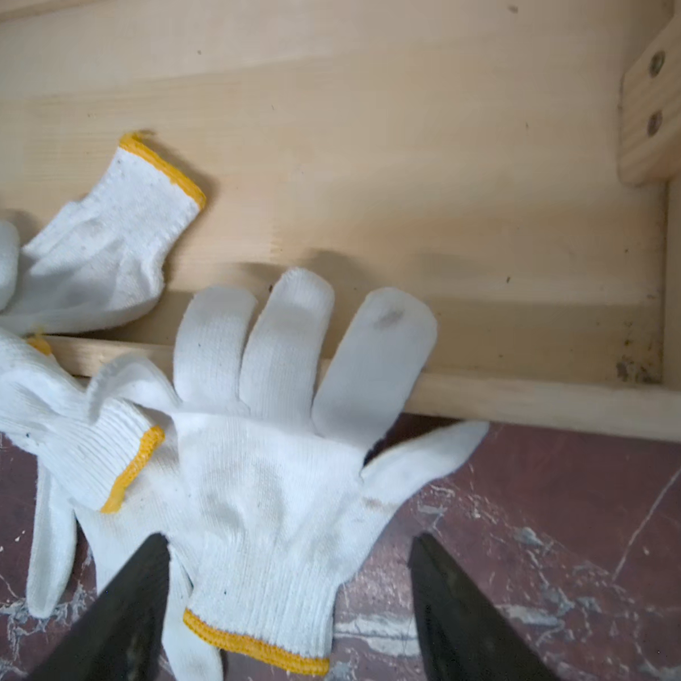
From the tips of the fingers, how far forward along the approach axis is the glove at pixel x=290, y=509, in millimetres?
74 millimetres from the fingertips.
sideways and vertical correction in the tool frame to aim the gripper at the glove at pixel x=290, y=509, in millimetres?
It's 1 millimetre to the right and 72 millimetres down.
